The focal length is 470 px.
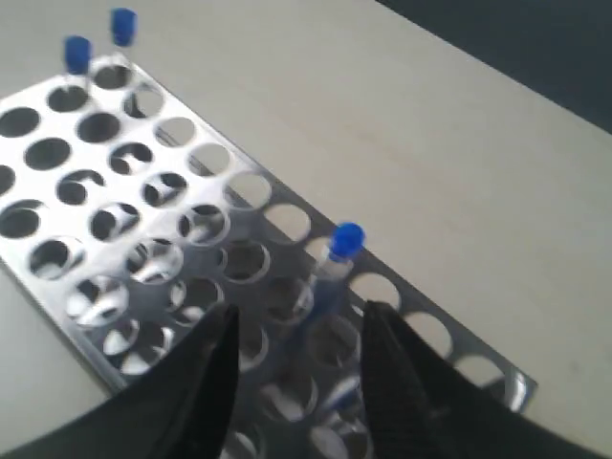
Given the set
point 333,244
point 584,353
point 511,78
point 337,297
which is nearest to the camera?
point 333,244

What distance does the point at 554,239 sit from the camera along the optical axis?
337mm

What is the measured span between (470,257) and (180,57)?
11.20 inches

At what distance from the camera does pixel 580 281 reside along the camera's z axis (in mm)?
319

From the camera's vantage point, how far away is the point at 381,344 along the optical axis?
99mm

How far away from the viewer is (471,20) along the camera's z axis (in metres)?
0.46

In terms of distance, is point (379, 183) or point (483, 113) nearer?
point (379, 183)

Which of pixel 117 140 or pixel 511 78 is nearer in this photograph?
pixel 117 140

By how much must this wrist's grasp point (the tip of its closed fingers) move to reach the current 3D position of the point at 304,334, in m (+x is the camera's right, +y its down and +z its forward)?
(0.000, 0.017, 0.066)

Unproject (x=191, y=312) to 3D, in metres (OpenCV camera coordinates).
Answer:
(-0.045, 0.041, 0.188)

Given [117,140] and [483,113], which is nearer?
[117,140]

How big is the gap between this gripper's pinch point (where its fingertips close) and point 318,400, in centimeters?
6.4

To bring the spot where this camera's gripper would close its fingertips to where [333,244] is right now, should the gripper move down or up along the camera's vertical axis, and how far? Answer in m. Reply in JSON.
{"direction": "up", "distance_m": 0.019}

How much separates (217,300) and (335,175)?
17.8 centimetres

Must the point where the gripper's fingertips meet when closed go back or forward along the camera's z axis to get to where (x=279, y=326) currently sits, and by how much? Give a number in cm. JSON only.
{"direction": "forward", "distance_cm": 6.7}

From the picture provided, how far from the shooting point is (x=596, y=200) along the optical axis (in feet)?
1.20

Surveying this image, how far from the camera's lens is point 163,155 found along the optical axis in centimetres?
22.9

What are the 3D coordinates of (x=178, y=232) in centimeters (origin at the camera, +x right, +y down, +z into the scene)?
(-5.5, 1.0, 20.6)

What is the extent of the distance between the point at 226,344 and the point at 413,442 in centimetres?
4.1

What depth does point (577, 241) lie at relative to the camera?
339 mm

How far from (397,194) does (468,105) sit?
0.13 m

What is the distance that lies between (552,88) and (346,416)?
1.290 ft

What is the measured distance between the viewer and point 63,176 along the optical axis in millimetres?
215

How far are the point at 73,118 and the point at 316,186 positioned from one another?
0.539 ft

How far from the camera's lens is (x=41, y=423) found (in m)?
0.23

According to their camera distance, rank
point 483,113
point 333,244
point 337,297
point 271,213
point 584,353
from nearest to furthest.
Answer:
point 333,244 → point 337,297 → point 271,213 → point 584,353 → point 483,113

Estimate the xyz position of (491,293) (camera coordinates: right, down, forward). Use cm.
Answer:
(12.0, 5.4, 30.5)
